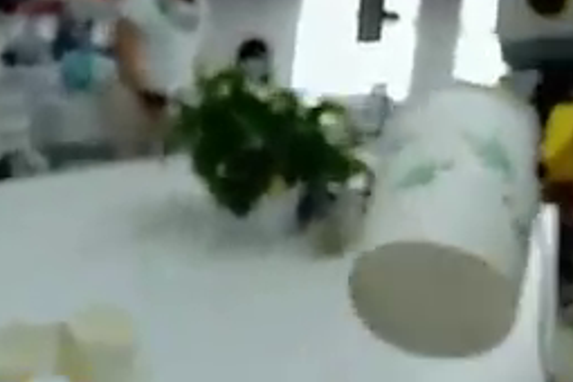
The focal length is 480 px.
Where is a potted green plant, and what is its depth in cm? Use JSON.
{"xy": [259, 144], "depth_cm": 78.7}
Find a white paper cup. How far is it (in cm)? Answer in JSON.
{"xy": [434, 282], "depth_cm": 12.3}
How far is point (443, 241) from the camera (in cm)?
11.6
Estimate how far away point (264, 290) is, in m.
0.722
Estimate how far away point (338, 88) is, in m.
5.723
